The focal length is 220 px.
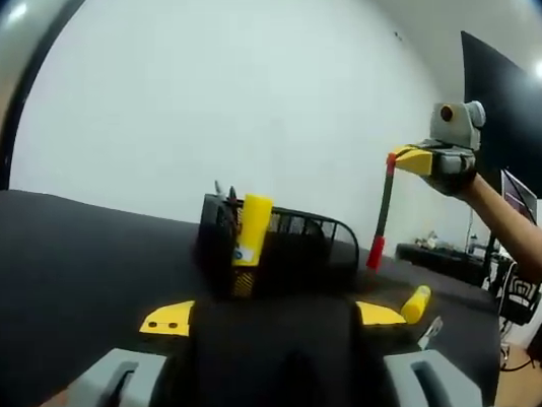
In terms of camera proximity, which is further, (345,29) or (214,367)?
(345,29)

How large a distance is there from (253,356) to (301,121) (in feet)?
2.433

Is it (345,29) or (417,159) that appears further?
(345,29)

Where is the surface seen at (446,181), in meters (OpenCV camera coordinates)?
(0.261, -0.036, 0.243)

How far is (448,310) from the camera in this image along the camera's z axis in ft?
0.756

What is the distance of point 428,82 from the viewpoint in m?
1.298

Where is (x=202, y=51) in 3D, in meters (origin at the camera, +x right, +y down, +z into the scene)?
(-0.211, -0.468, 0.518)

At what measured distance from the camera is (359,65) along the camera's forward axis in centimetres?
86.3

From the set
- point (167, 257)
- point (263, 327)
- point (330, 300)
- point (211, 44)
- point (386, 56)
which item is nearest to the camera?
point (263, 327)

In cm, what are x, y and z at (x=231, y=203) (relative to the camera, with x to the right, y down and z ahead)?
(-4.5, 0.0, 24.9)

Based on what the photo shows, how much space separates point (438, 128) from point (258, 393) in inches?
14.08

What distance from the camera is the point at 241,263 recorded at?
0.215m

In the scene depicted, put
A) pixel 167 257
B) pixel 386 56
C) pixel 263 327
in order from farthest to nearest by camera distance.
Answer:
pixel 386 56, pixel 167 257, pixel 263 327

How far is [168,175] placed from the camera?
1.772 feet

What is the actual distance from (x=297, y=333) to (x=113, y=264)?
219 millimetres

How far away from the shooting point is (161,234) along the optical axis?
1.260 ft

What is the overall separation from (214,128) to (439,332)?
67.3cm

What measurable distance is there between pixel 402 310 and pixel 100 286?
33.7 centimetres

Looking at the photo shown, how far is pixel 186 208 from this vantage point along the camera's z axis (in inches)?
22.71

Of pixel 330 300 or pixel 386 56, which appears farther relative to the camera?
pixel 386 56

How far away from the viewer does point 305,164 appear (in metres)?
0.766

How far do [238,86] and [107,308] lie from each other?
655 mm

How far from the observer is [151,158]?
50.8 centimetres
